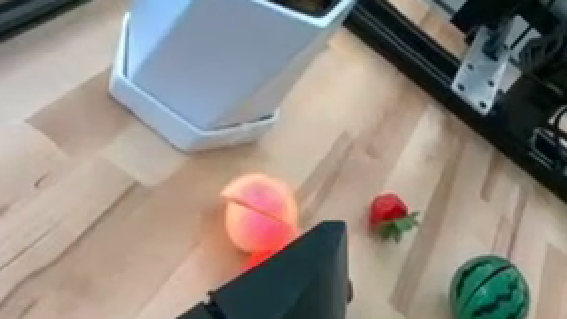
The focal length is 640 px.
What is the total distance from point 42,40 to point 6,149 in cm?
10.0

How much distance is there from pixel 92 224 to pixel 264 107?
5.68 inches

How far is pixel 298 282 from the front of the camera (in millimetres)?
83

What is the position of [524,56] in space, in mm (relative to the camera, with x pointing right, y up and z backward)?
(259, 111, -657)

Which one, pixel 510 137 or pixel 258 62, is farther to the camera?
pixel 510 137

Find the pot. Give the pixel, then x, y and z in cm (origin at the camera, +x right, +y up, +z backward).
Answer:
[230,24], at (-2.9, 8.1, -39.4)

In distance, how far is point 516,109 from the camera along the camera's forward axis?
26.25 inches

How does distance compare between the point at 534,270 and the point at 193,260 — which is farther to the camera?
the point at 534,270

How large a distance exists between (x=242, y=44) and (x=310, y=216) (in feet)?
0.492

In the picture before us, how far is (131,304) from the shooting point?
15.37 inches

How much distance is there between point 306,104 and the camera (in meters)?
0.574

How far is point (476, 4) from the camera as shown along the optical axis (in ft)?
3.181

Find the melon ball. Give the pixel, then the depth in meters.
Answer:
[492,298], 0.457 meters

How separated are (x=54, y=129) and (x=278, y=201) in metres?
0.147

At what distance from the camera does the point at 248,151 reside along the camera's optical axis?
1.657ft

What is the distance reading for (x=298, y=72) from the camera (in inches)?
18.10

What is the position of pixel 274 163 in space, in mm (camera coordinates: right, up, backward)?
(-5, -3, -510)

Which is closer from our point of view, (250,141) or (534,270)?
(250,141)

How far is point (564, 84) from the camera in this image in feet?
1.982
